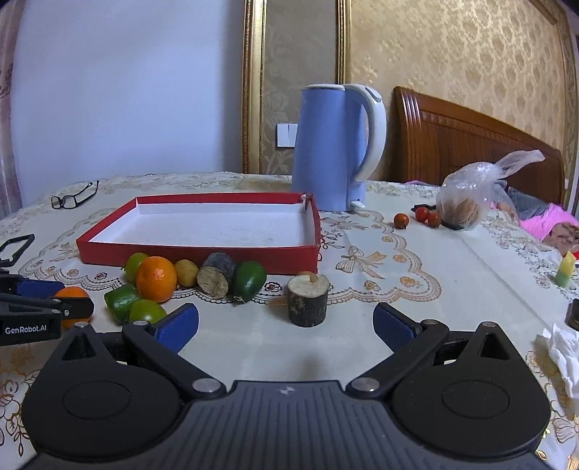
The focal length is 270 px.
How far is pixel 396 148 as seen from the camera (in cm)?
104.9

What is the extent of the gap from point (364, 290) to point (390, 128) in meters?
1.009

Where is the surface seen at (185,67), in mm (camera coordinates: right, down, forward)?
(-401, -691, 856)

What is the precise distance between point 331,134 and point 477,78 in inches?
51.02

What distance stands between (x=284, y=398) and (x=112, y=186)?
0.781m

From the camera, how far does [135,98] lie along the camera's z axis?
0.868 meters

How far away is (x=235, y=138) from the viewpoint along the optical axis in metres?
1.015

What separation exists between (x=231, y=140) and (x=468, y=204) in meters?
0.890

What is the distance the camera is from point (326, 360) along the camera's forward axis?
0.186 m

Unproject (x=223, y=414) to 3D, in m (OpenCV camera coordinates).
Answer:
(-0.013, 0.035, 0.046)

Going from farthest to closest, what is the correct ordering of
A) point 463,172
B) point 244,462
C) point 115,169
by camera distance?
point 115,169, point 463,172, point 244,462

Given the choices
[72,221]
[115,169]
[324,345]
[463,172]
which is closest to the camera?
[324,345]

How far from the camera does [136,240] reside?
35.6cm

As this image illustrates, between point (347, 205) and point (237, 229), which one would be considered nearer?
point (237, 229)

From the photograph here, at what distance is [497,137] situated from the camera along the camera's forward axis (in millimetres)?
1064

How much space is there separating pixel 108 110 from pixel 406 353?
125.8 cm

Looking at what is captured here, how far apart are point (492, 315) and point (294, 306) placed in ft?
0.699

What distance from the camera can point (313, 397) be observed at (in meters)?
0.053

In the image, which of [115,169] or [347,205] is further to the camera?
[115,169]

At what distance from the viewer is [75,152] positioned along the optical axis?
89.1 cm

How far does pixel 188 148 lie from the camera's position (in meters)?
0.998

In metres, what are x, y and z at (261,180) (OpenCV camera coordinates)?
(-0.065, -0.159, 0.689)

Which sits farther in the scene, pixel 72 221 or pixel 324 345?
pixel 72 221
